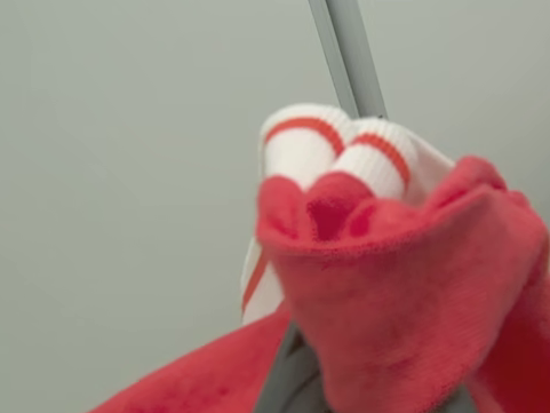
[request] State how much farther from the camera point (380,21) is than point (96,368). Give it in centimetres.
[reply] 17.1 centimeters
[request] Is point (21,343) set back farther from the camera than point (289,2)?
[reply] No
[request] Estimate the camera's range to point (197,10). Give it in centimetres.
[reply] 60.4 centimeters
[request] Can you measure point (197,10) to point (380,21)? Give it in centimetres.
[reply] 26.0 centimeters
[request] Depth estimate for point (2,124), please. Give it in centimetres.
[reply] 51.7 centimeters
[request] Let me know whether point (61,125) is farther from the camera than 38 centimeters.
[reply] Yes
